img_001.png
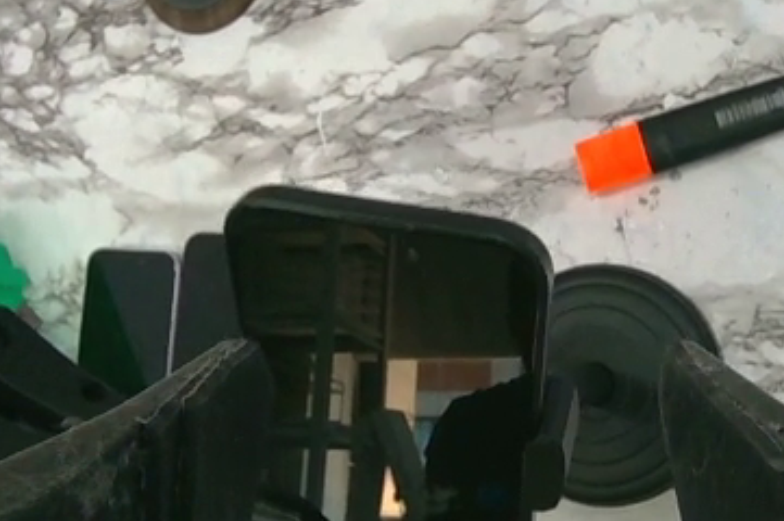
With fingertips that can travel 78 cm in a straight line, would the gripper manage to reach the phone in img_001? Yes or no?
yes
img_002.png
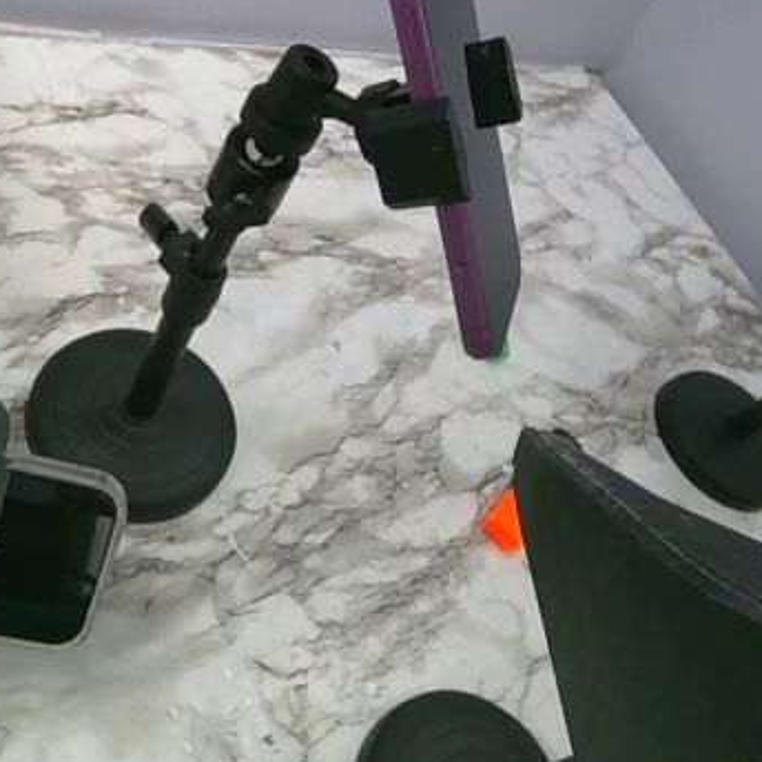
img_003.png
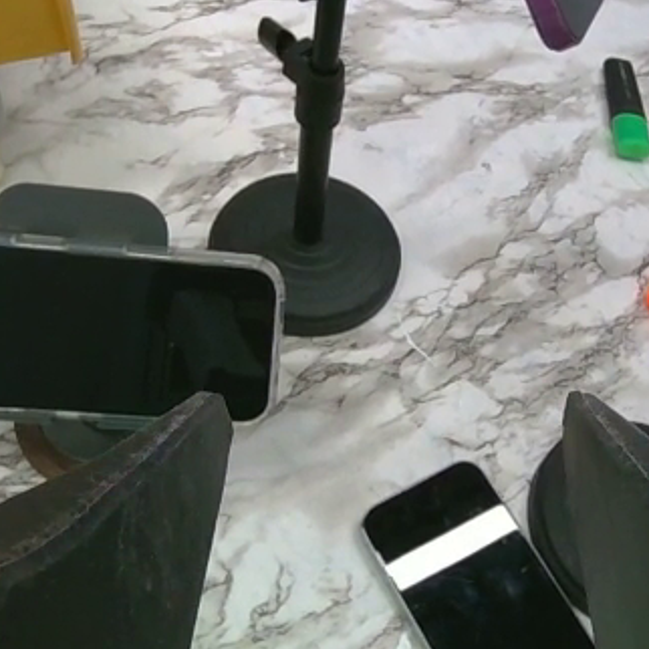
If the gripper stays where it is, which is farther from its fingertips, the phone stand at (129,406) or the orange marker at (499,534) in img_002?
orange marker
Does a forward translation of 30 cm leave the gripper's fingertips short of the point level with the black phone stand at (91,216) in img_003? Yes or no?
no
